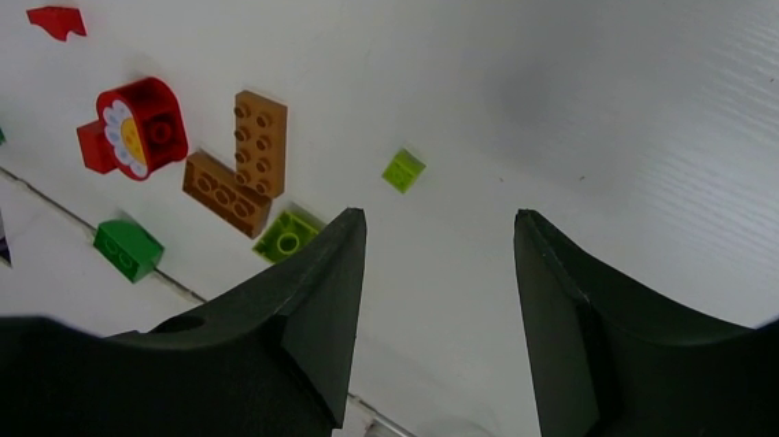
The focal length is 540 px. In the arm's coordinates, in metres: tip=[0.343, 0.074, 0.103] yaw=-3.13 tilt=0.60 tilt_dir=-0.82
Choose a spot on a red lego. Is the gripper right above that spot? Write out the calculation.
Red lego: at (56, 19)
Spot straight below the gripper: (548, 92)
Error right in the image: about -0.325 m
Error up in the image: about 0.012 m
Image right, in the arm's axes = (cos(yaw), sin(yaw)) = (cos(-3.13), sin(-3.13)) = (-1.000, -0.012)
Image up, in the arm's axes = (-sin(yaw), cos(yaw)) = (0.012, -1.000)
Move = error right * image right + error up * image up = -0.325 * (-1.000, -0.012) + 0.012 * (0.012, -1.000) = (0.325, -0.008) m
New position = tip + move = (0.343, 0.074) + (0.325, -0.008) = (0.668, 0.066) m
Distance to move = sqrt(0.325^2 + (-0.008)^2) = 0.325 m
Lined up (within 0.02 m)? 0.325 >= 0.02, so no
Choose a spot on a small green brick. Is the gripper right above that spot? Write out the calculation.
Small green brick: at (294, 230)
Spot straight below the gripper: (548, 92)
Error right in the image: about -0.154 m
Error up in the image: about -0.111 m
Image right, in the arm's axes = (cos(yaw), sin(yaw)) = (cos(-3.13), sin(-3.13)) = (-1.000, -0.012)
Image up, in the arm's axes = (-sin(yaw), cos(yaw)) = (0.012, -1.000)
Move = error right * image right + error up * image up = -0.154 * (-1.000, -0.012) + (-0.111) * (0.012, -1.000) = (0.153, 0.113) m
New position = tip + move = (0.343, 0.074) + (0.153, 0.113) = (0.496, 0.187) m
Distance to move = sqrt(0.153^2 + 0.113^2) = 0.190 m
Lined up (within 0.02 m)? 0.190 >= 0.02, so no
